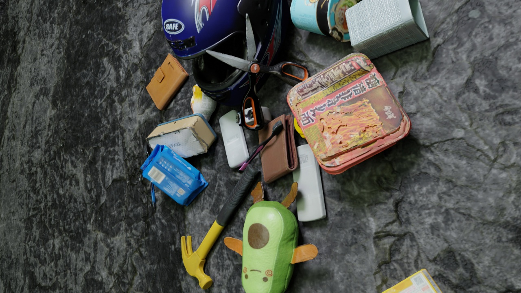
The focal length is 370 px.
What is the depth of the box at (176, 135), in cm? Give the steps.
Opposite edges: (151, 148), (213, 129)
Real size parallel to the image plane ≈ 16.0 cm
Size in pixels = √((213 - 151)² + (148 - 129)²) = 65 px
Depth = focal length × real size / size in pixels = 370 × 16.0 / 65 = 91.1 cm
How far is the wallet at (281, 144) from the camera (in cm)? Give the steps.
Opposite edges: (274, 119), (282, 176)
Real size parallel to the image plane ≈ 12.1 cm
Size in pixels = √((282 - 274)² + (176 - 119)²) = 58 px
Depth = focal length × real size / size in pixels = 370 × 12.1 / 58 = 77.2 cm
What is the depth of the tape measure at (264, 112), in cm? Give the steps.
Opposite edges: (235, 117), (271, 115)
Real size parallel to the image plane ≈ 7.8 cm
Size in pixels = √((271 - 235)² + (117 - 115)²) = 36 px
Depth = focal length × real size / size in pixels = 370 × 7.8 / 36 = 80.2 cm
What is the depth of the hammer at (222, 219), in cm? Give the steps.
Opposite edges: (251, 166), (200, 287)
Real size parallel to the image plane ≈ 29.9 cm
Size in pixels = √((251 - 200)² + (287 - 166)²) = 131 px
Depth = focal length × real size / size in pixels = 370 × 29.9 / 131 = 84.5 cm
